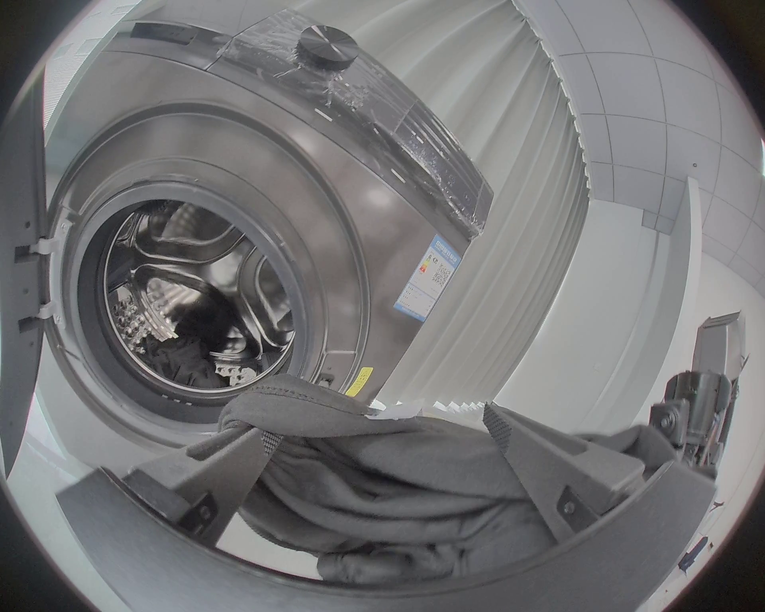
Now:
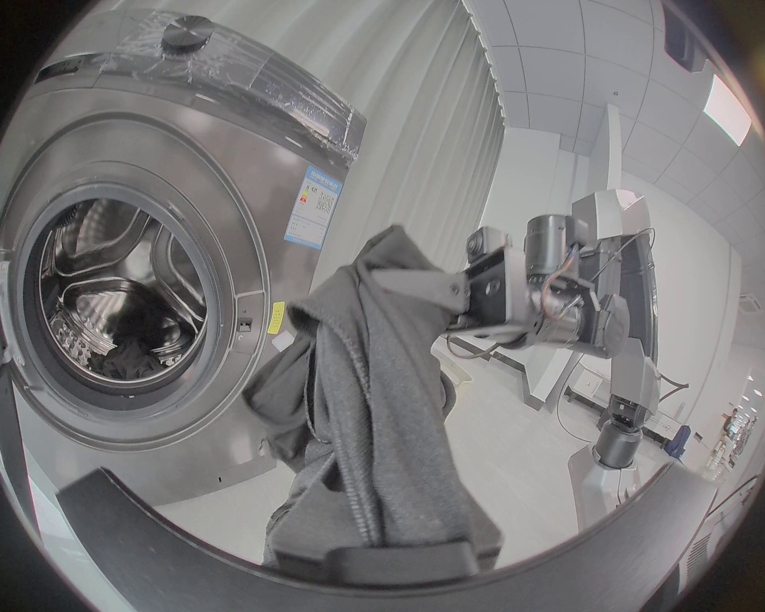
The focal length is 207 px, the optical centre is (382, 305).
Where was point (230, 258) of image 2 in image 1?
[332, 312]
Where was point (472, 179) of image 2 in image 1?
[555, 254]
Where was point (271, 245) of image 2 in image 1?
[380, 310]
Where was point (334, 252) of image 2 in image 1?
hidden
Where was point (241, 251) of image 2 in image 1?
[345, 308]
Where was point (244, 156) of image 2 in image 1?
[376, 209]
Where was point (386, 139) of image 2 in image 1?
hidden
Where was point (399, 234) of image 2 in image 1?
moved
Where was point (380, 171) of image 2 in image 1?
hidden
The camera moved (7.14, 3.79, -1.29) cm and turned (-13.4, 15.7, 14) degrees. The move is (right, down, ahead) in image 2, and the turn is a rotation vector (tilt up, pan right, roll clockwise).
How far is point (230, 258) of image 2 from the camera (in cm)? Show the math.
Same point in image 1: (332, 312)
Lens distortion: too large to triangulate
Estimated depth ≈ 22.6 cm
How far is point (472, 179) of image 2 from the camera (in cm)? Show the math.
Same point in image 1: (555, 254)
Lens distortion: too large to triangulate
Estimated depth ≈ 161.1 cm
